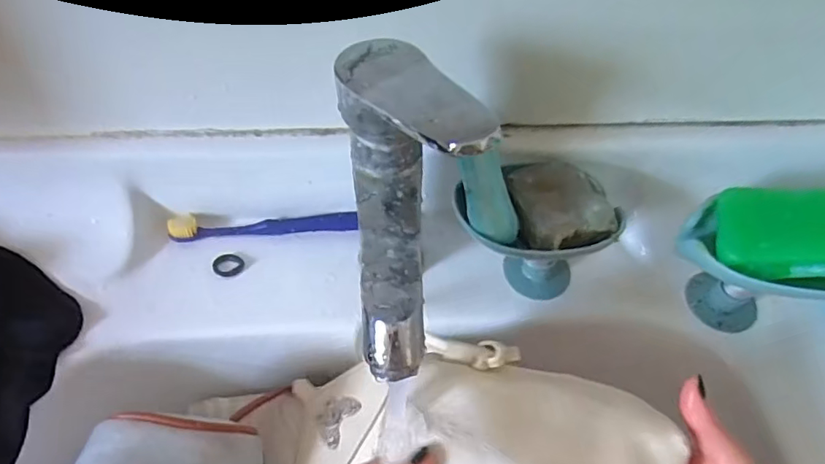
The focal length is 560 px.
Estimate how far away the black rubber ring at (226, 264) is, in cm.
41.6
